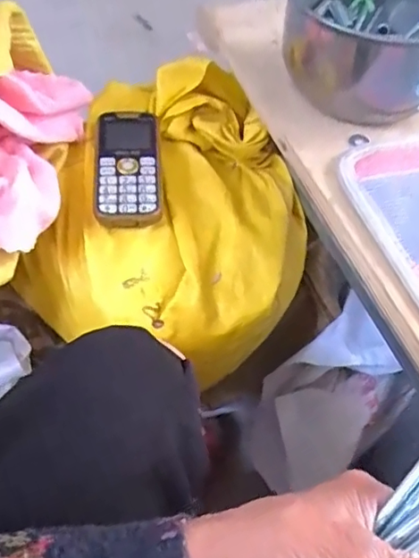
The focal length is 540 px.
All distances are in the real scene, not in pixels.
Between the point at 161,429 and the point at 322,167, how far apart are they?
25.0 cm

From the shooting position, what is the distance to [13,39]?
485 mm

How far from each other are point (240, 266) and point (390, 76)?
211 mm

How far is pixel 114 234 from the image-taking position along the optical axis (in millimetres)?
478

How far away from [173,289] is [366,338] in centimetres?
20.7

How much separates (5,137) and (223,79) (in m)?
0.224

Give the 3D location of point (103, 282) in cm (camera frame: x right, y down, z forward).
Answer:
(-9.1, 0.3, 47.4)

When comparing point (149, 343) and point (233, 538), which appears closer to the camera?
point (233, 538)

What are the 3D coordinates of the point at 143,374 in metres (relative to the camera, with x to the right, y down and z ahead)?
(-0.045, 0.065, 0.370)

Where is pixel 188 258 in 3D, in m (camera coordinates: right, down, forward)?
(-0.018, -0.018, 0.486)

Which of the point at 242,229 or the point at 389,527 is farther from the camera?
the point at 242,229

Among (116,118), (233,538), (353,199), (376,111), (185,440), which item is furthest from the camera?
(116,118)

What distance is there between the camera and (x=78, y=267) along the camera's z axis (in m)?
0.487

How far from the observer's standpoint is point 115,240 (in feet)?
1.573

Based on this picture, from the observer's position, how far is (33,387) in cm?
35.8

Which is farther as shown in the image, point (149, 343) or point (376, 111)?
point (376, 111)

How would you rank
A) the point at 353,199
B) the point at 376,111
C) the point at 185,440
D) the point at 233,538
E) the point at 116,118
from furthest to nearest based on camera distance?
the point at 116,118, the point at 376,111, the point at 353,199, the point at 185,440, the point at 233,538

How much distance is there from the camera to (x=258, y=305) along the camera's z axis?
48.2 centimetres

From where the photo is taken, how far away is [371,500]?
0.264 meters

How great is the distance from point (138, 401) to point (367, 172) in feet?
0.843

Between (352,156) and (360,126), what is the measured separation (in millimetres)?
53

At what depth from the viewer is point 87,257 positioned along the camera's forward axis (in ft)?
1.571

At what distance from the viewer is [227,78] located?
0.569 m
